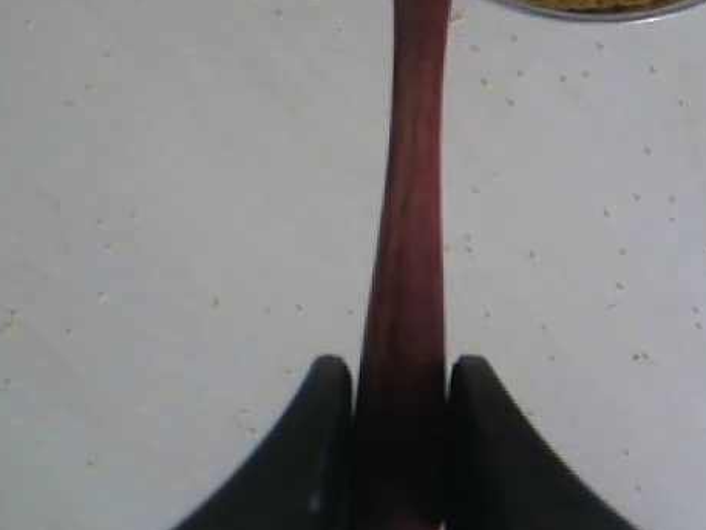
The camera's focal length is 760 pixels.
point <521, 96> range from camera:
10.3 inches.
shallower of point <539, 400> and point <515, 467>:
Point <515, 467>.
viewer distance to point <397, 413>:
4.1 inches.
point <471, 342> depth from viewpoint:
11.4 inches.
